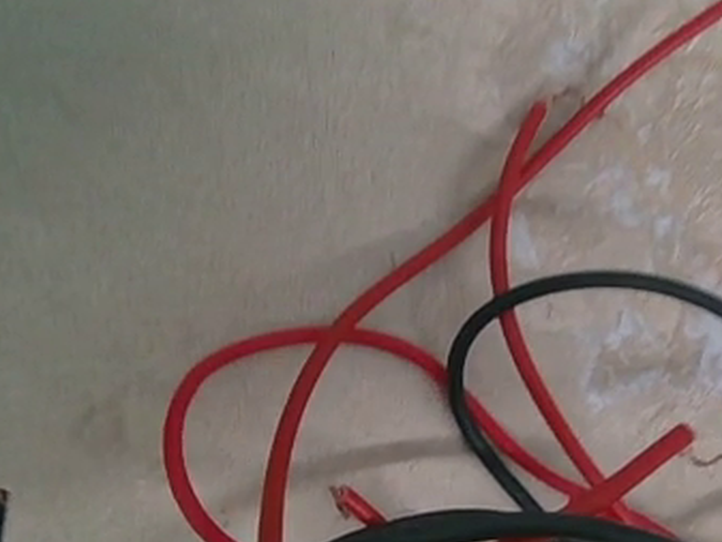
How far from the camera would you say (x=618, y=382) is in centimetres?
16.7

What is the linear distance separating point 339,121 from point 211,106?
23 millimetres

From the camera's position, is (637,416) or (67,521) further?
(637,416)

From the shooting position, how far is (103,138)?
0.494 ft

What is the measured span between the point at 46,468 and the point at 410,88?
93 millimetres

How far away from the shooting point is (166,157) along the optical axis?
15.2 centimetres

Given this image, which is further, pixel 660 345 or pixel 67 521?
pixel 660 345

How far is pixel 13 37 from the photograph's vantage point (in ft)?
0.489

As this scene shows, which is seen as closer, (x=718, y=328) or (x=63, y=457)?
(x=63, y=457)

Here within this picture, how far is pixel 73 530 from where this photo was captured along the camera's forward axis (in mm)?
144

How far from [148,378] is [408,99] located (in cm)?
7.0

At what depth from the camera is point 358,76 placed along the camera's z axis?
161 millimetres

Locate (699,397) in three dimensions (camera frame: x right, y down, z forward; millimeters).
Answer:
(72, 27, 170)

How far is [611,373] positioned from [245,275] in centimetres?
7.6

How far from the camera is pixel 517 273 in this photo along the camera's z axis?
6.45 inches

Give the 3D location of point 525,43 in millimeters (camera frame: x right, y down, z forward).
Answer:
(33, -46, 168)

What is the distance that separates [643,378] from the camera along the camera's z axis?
6.60 inches

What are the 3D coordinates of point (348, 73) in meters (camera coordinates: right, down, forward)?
(-0.002, -0.037, 0.160)

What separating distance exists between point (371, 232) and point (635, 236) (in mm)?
56

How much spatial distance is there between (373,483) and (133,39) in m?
0.089

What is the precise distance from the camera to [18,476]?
0.471 ft
